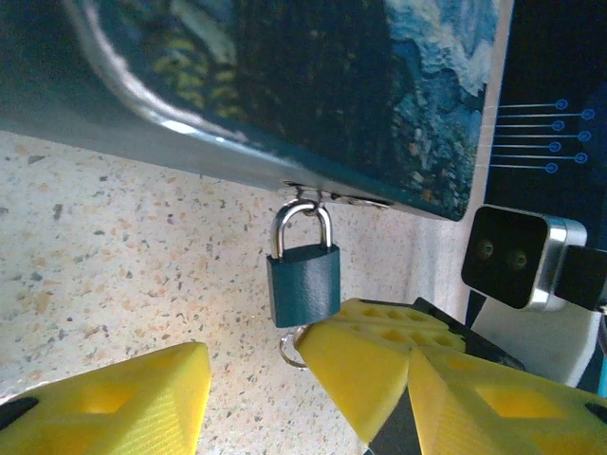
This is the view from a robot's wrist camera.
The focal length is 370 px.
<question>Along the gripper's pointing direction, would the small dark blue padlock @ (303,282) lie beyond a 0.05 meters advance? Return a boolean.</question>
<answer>false</answer>
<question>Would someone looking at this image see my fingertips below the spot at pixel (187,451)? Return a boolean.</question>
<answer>false</answer>
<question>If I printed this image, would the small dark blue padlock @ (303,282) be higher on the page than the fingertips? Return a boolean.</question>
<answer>true</answer>
